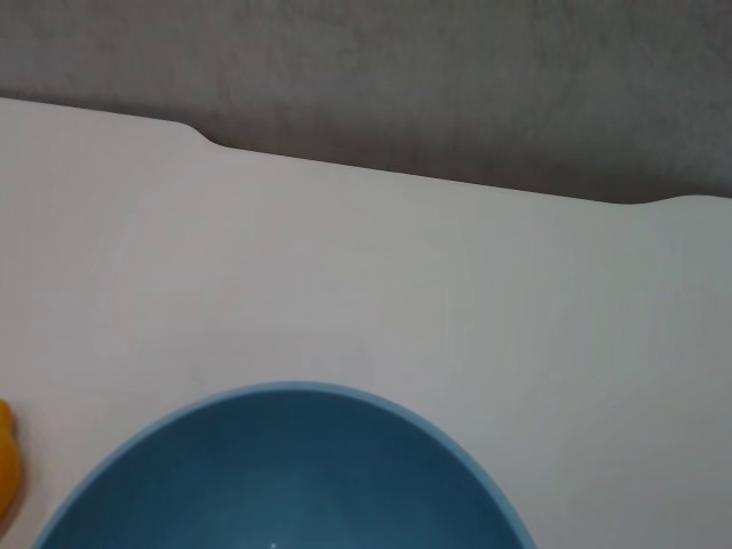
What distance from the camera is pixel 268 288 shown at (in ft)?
1.426

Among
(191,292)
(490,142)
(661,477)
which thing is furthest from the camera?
(490,142)

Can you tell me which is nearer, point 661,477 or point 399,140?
point 661,477

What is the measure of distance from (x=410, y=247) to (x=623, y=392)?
0.534 feet

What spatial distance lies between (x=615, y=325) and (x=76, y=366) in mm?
307

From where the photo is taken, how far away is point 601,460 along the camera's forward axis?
1.095ft

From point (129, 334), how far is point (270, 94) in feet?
0.792

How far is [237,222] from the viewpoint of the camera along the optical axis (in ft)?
1.596

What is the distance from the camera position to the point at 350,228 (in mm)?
476

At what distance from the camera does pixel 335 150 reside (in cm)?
57.8

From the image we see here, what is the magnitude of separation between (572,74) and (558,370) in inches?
8.33

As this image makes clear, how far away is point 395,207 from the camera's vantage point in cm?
49.0

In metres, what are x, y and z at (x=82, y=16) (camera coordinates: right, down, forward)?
(-0.232, -0.208, 0.559)

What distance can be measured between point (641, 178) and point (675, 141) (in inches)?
1.47

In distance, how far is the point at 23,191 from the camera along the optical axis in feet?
1.724

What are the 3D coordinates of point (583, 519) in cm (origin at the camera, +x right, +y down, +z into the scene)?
(9.4, 10.9, 31.2)

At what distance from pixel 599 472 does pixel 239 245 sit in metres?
0.267

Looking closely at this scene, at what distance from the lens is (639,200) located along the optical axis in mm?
519

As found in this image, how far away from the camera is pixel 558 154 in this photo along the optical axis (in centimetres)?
51.5

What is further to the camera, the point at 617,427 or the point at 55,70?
the point at 55,70

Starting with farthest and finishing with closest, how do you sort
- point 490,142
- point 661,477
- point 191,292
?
1. point 490,142
2. point 191,292
3. point 661,477

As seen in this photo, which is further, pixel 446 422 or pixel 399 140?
pixel 399 140

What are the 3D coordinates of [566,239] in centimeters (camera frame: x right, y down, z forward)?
(12.6, -2.4, 45.5)
